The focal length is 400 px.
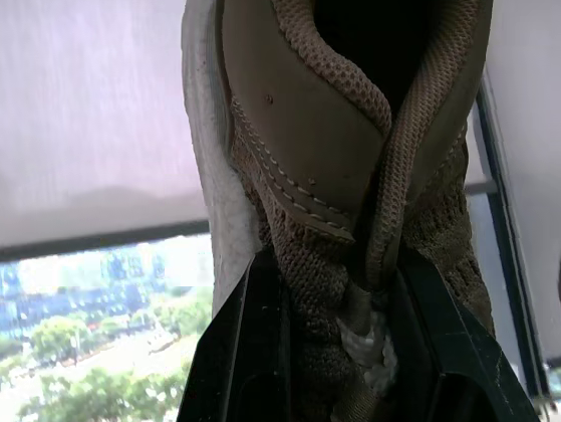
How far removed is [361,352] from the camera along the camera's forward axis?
0.075 meters

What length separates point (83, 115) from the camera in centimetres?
67.9

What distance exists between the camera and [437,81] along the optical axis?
0.216ft

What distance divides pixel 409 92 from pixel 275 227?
3.4 centimetres

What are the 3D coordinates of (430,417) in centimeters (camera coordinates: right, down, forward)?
(2.4, 3.3, 6.2)

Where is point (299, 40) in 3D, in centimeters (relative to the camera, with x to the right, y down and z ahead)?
(0.3, -2.6, 6.1)

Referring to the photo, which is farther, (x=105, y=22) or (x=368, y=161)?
(x=105, y=22)

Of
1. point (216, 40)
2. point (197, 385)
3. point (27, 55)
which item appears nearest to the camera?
point (197, 385)

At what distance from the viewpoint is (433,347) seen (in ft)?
0.208

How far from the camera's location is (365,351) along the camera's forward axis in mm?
75

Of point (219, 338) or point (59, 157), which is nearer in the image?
point (219, 338)

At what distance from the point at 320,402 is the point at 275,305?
0.081 feet

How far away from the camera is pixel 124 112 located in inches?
27.09

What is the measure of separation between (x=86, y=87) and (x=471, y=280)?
2.371 feet

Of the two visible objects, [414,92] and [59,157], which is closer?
[414,92]

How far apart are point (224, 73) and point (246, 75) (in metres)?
0.016

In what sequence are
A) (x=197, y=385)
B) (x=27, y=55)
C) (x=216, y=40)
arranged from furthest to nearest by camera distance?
(x=27, y=55) → (x=216, y=40) → (x=197, y=385)

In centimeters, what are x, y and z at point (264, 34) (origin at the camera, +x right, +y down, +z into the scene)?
(-0.3, -2.9, 6.6)

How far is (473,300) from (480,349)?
1.65 inches

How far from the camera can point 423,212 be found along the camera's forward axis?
0.091 metres

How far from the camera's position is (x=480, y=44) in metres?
0.069

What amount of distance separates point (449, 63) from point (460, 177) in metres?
0.041

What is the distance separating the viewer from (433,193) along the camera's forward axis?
8.9 cm
